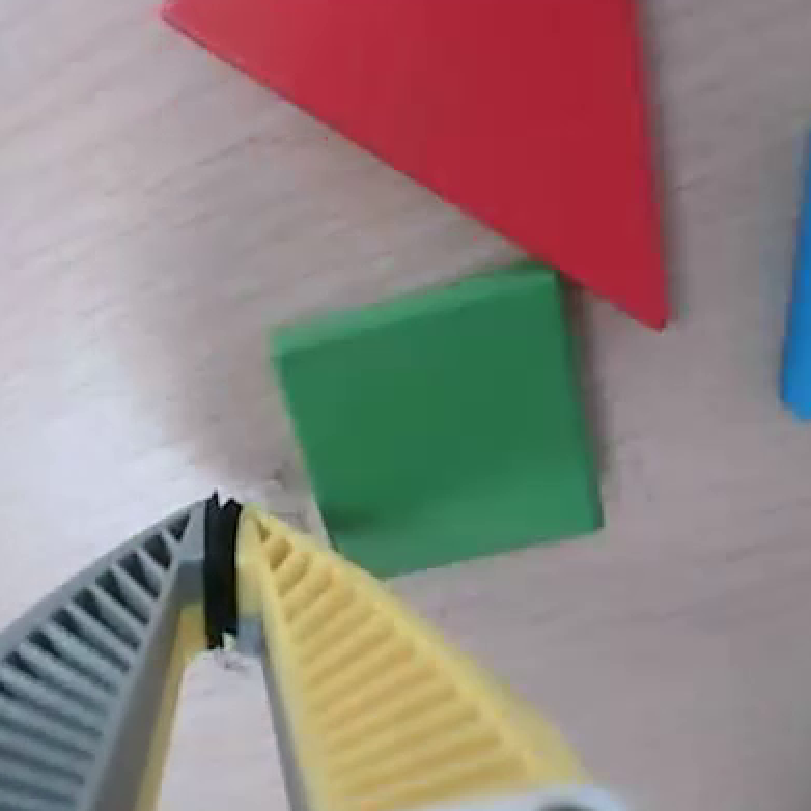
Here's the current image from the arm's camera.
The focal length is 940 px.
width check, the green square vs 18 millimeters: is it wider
Yep
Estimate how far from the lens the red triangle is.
105 millimeters
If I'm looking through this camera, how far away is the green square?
124 millimeters
